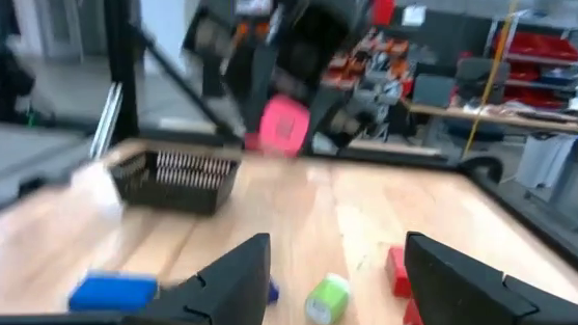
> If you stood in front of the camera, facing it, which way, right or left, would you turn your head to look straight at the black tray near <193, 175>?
right
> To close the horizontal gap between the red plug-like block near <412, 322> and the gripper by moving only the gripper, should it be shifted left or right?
right
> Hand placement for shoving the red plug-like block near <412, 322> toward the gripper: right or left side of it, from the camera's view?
right
